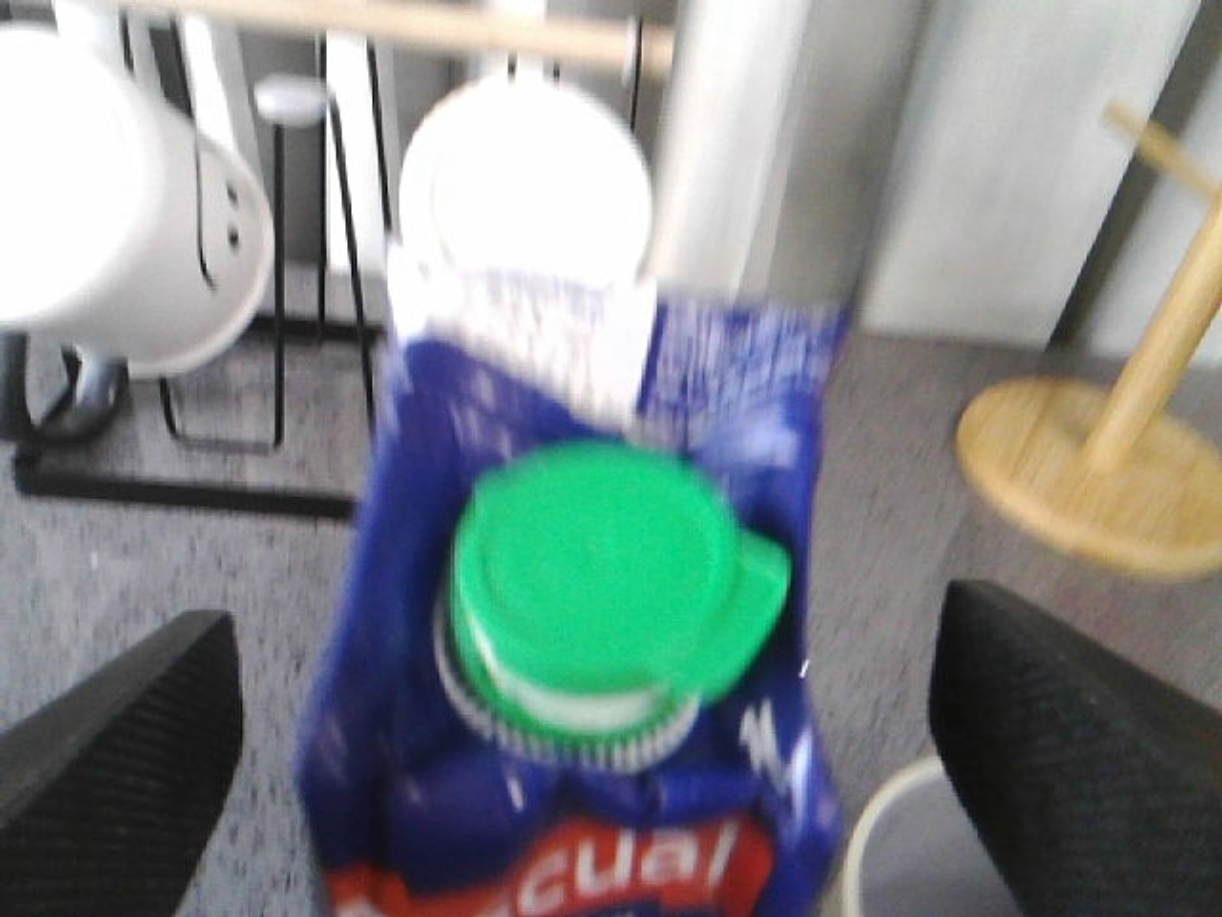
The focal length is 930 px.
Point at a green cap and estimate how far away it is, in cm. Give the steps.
Pixel: (606, 593)
Edge pixels: (530, 756), (672, 457)
Size in the image = √((672 - 530)² + (756 - 457)²) = 331 px
Physical size ≈ 3.6 cm
Depth = focal length × physical size / size in the image = 930 × 3.6 / 331 = 10.1 cm
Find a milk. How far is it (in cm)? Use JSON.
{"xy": [594, 631], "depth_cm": 9.5}
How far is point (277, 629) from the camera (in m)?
0.329
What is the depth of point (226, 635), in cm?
9.2
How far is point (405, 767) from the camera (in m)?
0.099
